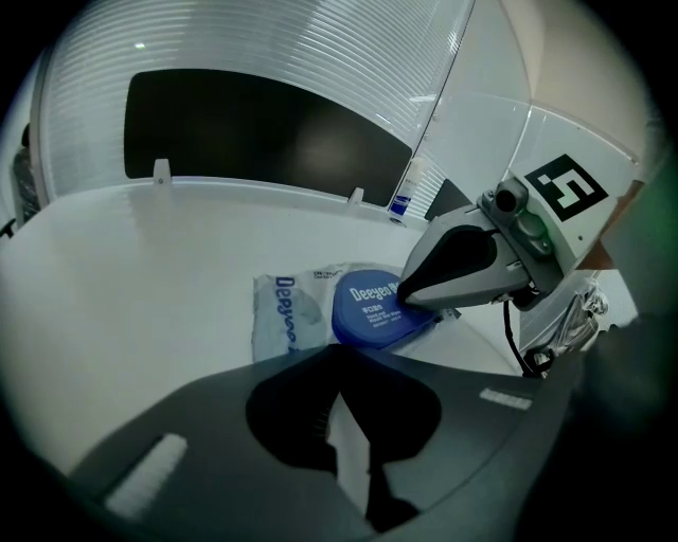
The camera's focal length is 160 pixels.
distance camera to the pack at (288, 314)	11.5 centimeters
spatial distance point (273, 137) to the pack at (288, 314)	37.6 centimeters
camera-to-point (393, 250) distance	31.5 centimeters
range point (334, 195) to point (244, 172)	24.9 centimeters
real distance point (272, 200) to point (318, 253)	19.0 centimeters
depth of point (267, 197)	31.2 centimeters
distance from camera to point (244, 172)	29.6 centimeters
depth at point (272, 200)	30.5 centimeters
